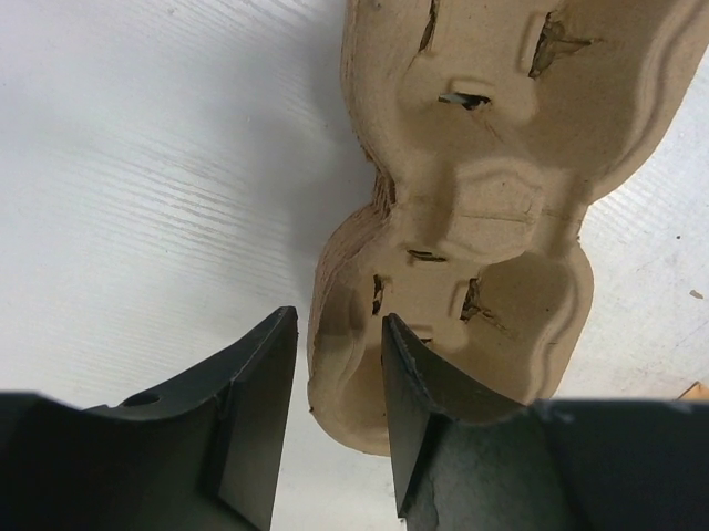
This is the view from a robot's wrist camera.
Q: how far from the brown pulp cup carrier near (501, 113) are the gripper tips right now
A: 9.6 centimeters.
